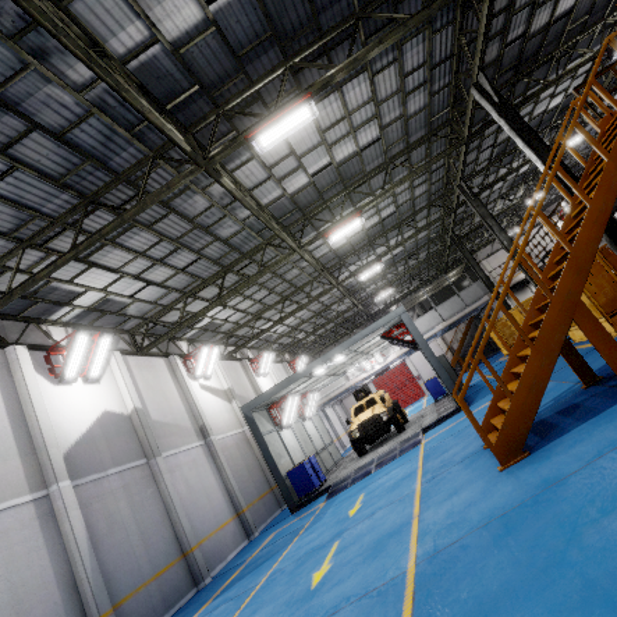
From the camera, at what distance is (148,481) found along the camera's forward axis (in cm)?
1487

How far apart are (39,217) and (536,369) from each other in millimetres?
10761

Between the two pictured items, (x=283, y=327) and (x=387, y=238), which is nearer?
(x=387, y=238)

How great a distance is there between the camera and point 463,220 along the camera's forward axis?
3040 cm

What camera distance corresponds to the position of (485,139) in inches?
781

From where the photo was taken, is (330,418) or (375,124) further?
(330,418)

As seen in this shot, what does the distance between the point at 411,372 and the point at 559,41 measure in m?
33.7

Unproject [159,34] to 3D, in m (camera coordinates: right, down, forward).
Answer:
(-2.68, -4.94, 7.54)

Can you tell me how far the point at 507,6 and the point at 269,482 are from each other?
21.3 meters

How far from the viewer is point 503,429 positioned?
7.38 meters

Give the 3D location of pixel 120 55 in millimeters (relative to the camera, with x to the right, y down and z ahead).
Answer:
(-3386, -4586, 7624)

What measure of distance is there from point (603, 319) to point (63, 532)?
15162 millimetres

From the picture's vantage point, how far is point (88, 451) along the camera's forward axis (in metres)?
13.3

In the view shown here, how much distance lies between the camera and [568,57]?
54.4 ft

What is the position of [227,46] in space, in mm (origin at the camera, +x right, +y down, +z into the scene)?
(-1627, -5295, 8457)

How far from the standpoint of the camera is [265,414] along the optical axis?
814 inches

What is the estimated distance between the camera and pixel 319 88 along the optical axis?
9.26 metres

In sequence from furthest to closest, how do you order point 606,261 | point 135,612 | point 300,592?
point 606,261 > point 135,612 > point 300,592

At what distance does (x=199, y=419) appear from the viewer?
19.4m

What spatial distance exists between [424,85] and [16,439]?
14826 millimetres

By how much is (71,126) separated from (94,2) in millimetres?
2523

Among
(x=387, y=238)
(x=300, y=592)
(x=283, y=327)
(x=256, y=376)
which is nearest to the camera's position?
(x=300, y=592)

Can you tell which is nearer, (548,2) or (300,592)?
(300,592)
